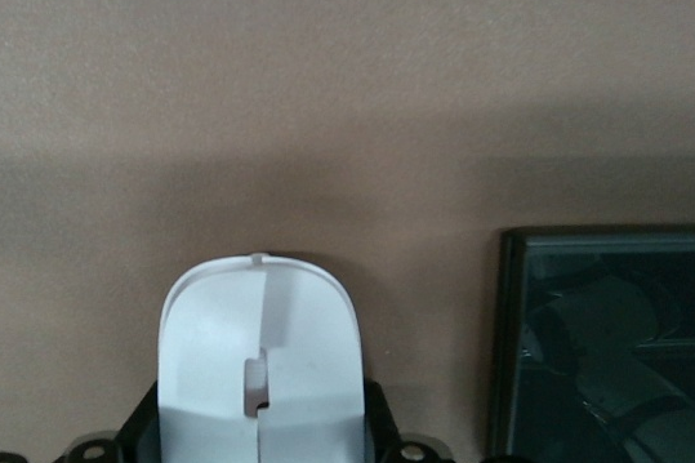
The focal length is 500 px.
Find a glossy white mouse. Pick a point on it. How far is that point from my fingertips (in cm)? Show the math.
Where the fingertips would meet: pixel (266, 425), depth: about 16.4 cm
Glossy white mouse: pixel (262, 392), depth: about 13.0 cm
Ahead = object depth - fingertip depth = 13.0 - 16.4 = -3.4 cm
Right of the fingertips: about 0.1 cm
Down from the fingertips: about -2.2 cm
Total distance = sqrt(ahead^2 + right^2 + down^2) = sqrt((-3.4)^2 + 0.1^2 + (-2.2)^2) = 4.1 cm
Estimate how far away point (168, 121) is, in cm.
13.5
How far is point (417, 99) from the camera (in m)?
0.133
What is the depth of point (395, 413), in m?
0.154
